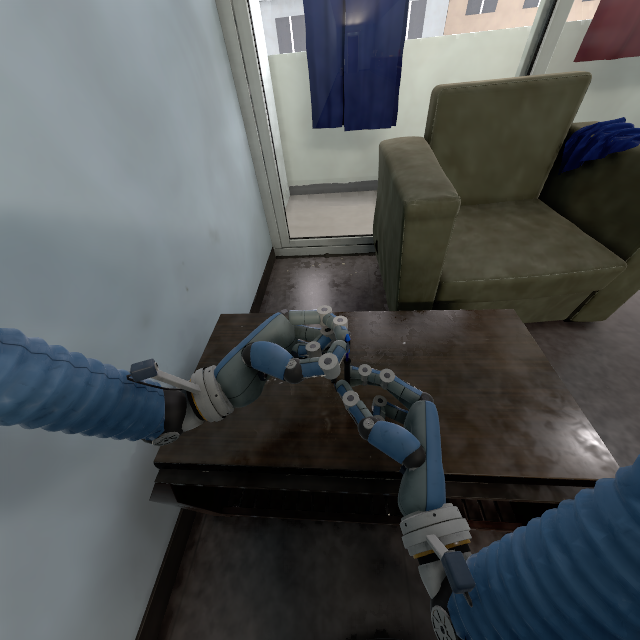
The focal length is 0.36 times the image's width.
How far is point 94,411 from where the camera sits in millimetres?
283

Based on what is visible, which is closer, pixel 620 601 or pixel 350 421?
pixel 620 601

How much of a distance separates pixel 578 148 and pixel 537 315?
2.284ft

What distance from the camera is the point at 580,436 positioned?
19.73 inches

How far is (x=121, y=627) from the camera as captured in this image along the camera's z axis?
548 mm

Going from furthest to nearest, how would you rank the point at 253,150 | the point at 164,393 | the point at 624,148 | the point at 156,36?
the point at 253,150 → the point at 624,148 → the point at 156,36 → the point at 164,393

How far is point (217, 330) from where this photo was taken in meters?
0.78

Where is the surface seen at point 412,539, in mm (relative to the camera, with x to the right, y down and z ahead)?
(118, 280, 326)

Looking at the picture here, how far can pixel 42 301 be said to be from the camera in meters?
0.41

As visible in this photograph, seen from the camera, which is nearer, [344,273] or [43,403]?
[43,403]

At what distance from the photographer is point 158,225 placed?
26.55 inches

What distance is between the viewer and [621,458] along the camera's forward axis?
0.83m

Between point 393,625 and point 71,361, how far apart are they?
900 millimetres

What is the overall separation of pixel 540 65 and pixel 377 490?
5.649 ft

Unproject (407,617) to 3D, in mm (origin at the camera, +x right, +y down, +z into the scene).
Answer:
(216, 733, 631)

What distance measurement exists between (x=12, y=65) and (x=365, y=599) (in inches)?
49.77

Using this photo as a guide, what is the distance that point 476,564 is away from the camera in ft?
0.88

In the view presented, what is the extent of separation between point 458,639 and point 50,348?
1.678 feet

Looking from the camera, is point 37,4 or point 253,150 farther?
point 253,150

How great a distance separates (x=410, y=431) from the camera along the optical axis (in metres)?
0.43

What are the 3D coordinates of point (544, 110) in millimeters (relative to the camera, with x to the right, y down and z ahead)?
(922, -860, 1052)

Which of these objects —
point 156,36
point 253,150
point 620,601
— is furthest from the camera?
point 253,150

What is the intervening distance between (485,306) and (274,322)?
100.9 centimetres
